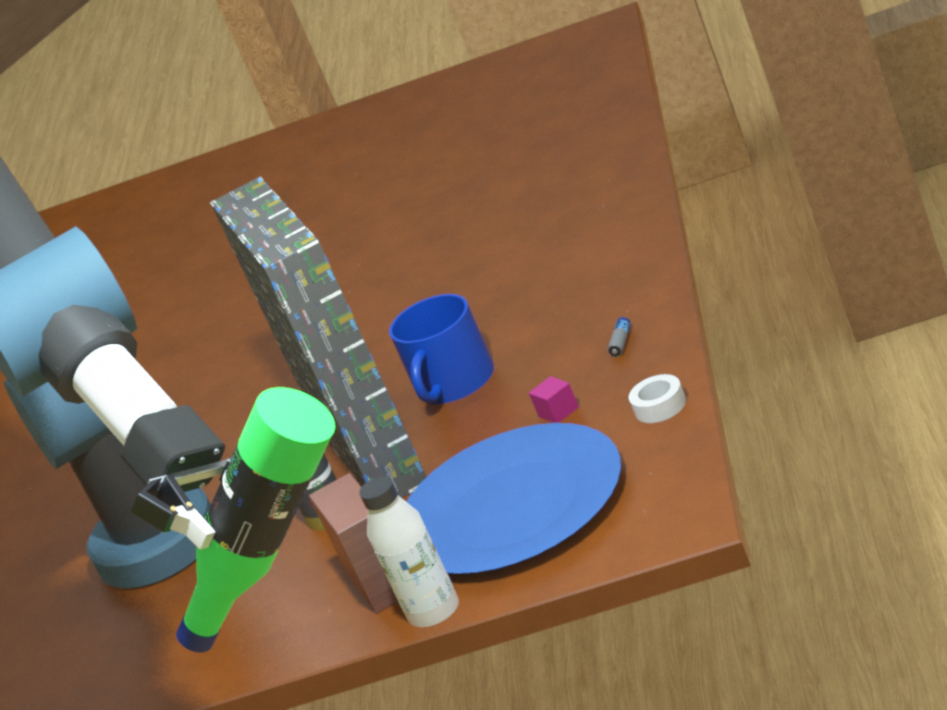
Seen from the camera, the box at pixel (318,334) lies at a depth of 2.2 m.
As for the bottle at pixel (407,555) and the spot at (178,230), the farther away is the spot at (178,230).
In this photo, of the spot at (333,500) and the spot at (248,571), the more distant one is the spot at (333,500).
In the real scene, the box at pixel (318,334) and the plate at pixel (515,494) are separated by 0.2 m, point to point.
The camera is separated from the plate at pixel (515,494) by 2.2 m.
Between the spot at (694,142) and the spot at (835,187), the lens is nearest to the spot at (835,187).
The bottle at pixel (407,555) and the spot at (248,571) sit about 0.3 m from each other.
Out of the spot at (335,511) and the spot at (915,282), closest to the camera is the spot at (335,511).
